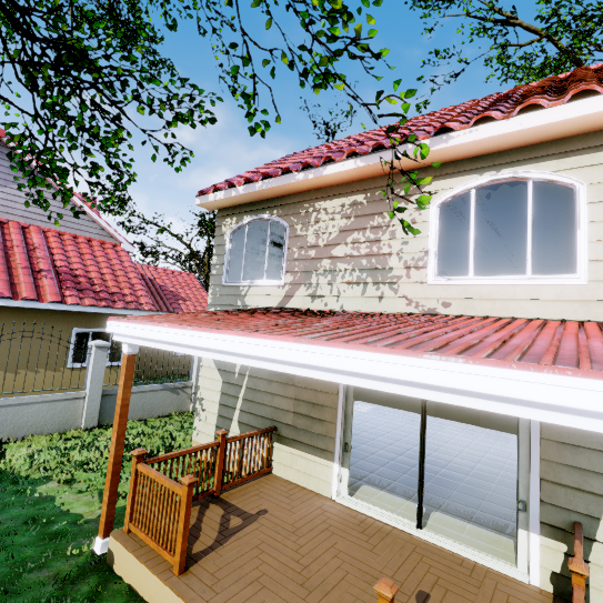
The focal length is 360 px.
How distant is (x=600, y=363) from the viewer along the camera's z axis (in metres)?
2.09

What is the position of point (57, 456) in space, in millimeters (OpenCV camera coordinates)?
(-5319, 3357, 8059)

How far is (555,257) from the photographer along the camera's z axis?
15.2ft

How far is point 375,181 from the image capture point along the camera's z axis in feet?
20.8

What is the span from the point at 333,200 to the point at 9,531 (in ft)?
23.8

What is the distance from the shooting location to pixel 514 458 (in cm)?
912

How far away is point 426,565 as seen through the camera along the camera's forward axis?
470 centimetres

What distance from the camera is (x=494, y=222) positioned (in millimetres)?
5111

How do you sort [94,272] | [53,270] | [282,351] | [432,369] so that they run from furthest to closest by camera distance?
1. [94,272]
2. [53,270]
3. [282,351]
4. [432,369]

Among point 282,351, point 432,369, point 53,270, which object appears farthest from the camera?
point 53,270

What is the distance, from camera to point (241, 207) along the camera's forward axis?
8551 millimetres

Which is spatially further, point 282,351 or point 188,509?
point 188,509

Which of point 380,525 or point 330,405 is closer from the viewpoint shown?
point 380,525

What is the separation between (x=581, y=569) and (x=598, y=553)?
1491 mm

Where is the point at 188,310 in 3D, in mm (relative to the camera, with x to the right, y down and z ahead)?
(-6190, 419, 19656)

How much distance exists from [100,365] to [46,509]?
15.2ft

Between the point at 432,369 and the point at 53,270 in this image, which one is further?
the point at 53,270

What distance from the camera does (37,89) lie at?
197 inches

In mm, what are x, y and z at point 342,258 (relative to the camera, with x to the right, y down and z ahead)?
(777, -835, 6633)

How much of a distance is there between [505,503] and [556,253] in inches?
186

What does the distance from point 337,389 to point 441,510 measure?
2.63m

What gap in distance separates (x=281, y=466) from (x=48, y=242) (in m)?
13.3

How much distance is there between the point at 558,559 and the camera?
171 inches
